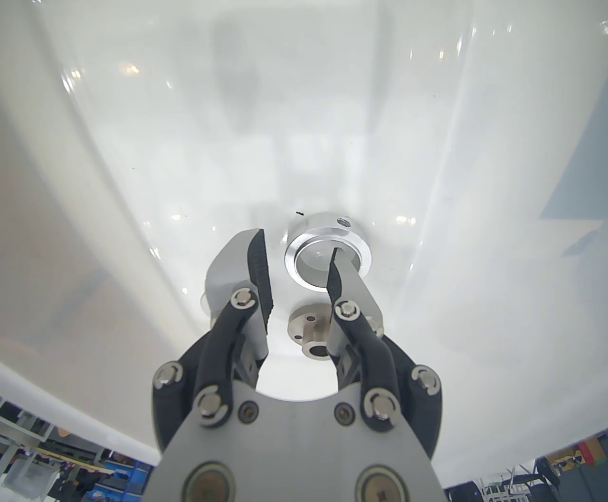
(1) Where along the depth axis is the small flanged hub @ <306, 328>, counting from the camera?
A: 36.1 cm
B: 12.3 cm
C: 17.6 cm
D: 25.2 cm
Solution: C
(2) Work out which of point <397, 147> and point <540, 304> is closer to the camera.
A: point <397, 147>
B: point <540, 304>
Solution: A
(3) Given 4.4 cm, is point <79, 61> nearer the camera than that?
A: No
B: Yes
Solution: A
